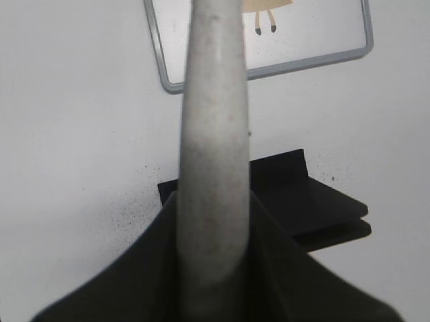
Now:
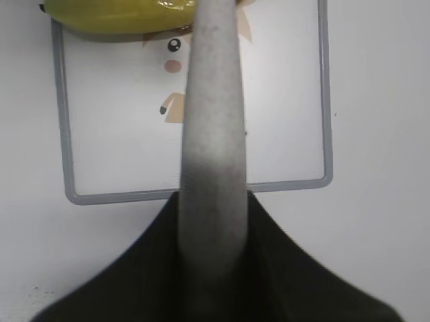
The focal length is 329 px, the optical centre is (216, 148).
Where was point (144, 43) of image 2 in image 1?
out of view
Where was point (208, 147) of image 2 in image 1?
moved
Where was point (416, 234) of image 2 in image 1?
out of view
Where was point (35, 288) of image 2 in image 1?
[144, 166]
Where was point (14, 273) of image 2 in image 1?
[125, 155]
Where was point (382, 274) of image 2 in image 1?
[420, 125]
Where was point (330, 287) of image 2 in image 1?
on the gripper
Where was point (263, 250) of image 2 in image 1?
on the gripper
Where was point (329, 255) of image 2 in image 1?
[376, 114]
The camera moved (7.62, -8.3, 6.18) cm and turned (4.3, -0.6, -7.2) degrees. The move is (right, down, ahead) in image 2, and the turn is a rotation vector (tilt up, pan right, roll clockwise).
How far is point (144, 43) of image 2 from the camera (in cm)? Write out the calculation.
In image 1: out of view, so can't triangulate
Estimated depth ≈ 26.6 cm
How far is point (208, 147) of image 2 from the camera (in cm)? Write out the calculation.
In image 1: it moved, so can't triangulate
Estimated depth ≈ 7.5 cm
